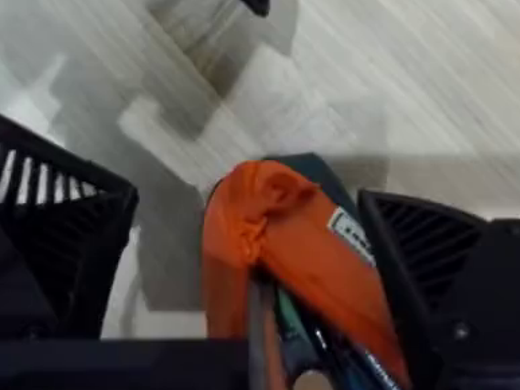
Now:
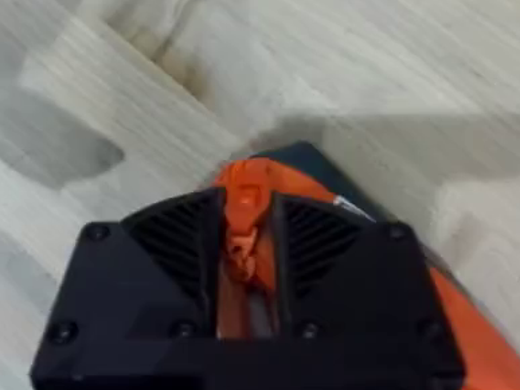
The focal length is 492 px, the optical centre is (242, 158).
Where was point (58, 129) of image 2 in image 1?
[83, 100]
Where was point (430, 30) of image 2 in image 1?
[443, 73]
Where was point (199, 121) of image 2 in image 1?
[218, 117]
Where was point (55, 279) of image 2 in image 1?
hidden
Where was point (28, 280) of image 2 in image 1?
hidden
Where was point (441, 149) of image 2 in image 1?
[434, 182]
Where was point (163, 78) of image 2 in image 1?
[192, 71]
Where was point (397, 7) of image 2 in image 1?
[417, 47]
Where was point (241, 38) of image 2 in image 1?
[271, 48]
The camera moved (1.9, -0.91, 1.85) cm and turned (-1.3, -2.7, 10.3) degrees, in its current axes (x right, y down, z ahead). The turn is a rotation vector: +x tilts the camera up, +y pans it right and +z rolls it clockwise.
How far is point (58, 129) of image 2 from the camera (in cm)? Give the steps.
Match in image 1: (83, 100)
Lens distortion: small
With the camera's turn undone = (83, 100) rotated by (1.3, 2.7, -10.3) degrees = (99, 117)
Disparity in x = 99 - 58 = 41 px
Pixels from centre = 99 - 242 = -143 px
Depth = (focal length * move right - pixels from centre * move ahead) / disparity = (492 * 1.9 - (-143) * 1.85) / 41 = (934.8 - (-264.55)) / 41 = 1199.35 / 41 = 29.3 cm
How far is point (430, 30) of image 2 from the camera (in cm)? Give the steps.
Match in image 1: (443, 73)
Lens distortion: small
With the camera's turn undone = (443, 73) rotated by (1.3, 2.7, -10.3) degrees = (451, 22)
Disparity in x = 451 - 430 = 21 px
Pixels from centre = 451 - 242 = 209 px
Depth = (focal length * move right - pixels from centre * move ahead) / disparity = (492 * 1.9 - 209 * 1.85) / 21 = (934.8 - 386.65) / 21 = 548.15 / 21 = 26.1 cm
